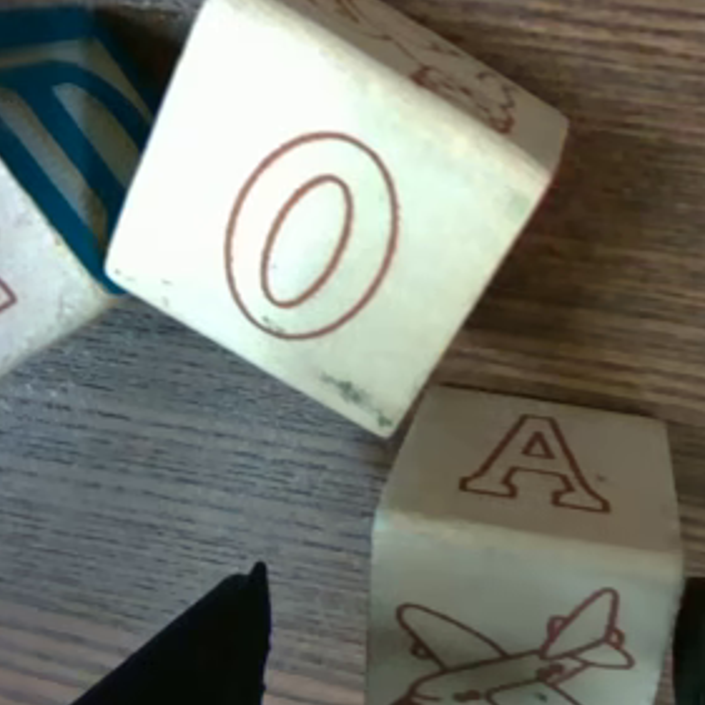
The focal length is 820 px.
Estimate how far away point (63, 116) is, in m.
0.079
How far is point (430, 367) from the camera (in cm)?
7.1
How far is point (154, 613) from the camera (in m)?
0.130
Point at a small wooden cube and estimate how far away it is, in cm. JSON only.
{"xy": [525, 523], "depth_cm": 8.1}
